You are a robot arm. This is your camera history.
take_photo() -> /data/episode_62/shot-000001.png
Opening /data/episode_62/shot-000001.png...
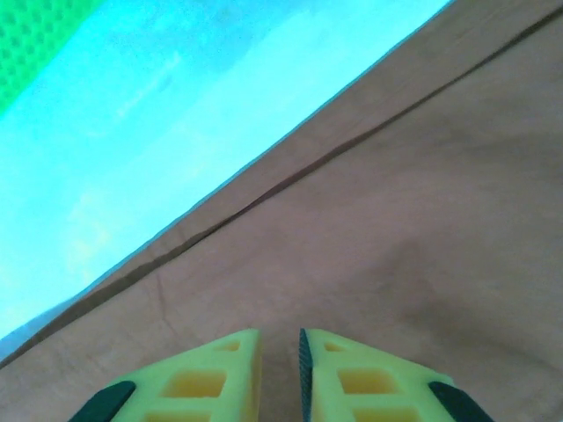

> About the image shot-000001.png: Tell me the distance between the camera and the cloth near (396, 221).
Approximately 186 millimetres
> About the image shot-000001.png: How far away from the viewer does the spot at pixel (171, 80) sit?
Approximately 185 millimetres
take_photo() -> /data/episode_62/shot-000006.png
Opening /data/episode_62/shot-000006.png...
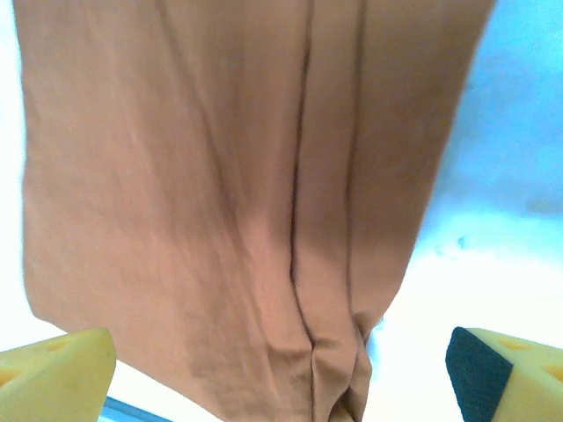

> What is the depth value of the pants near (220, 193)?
Approximately 186 millimetres
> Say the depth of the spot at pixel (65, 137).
Approximately 220 millimetres
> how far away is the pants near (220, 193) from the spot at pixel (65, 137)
Approximately 118 millimetres
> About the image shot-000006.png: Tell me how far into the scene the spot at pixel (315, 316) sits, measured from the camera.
Approximately 171 millimetres
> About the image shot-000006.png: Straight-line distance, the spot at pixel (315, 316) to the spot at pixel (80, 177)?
Approximately 172 millimetres
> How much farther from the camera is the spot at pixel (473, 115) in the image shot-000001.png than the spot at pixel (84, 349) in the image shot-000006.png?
89 millimetres
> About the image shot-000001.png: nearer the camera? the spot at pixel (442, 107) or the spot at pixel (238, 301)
The spot at pixel (442, 107)
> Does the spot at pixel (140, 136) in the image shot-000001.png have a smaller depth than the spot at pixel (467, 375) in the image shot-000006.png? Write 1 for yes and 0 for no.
0
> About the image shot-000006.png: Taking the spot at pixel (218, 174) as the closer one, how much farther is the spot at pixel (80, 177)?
Approximately 36 millimetres
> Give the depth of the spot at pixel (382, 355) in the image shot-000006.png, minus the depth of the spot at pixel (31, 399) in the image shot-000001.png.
-73 millimetres
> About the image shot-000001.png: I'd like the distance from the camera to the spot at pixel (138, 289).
Approximately 216 millimetres
